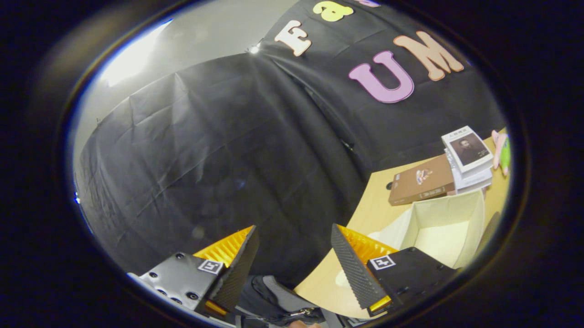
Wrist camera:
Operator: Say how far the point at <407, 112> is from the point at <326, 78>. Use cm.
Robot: 56.8
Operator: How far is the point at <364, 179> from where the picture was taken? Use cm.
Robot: 97.4
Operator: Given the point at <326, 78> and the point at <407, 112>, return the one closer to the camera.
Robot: point at <407, 112>
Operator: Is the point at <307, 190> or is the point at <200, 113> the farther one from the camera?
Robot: point at <307, 190>
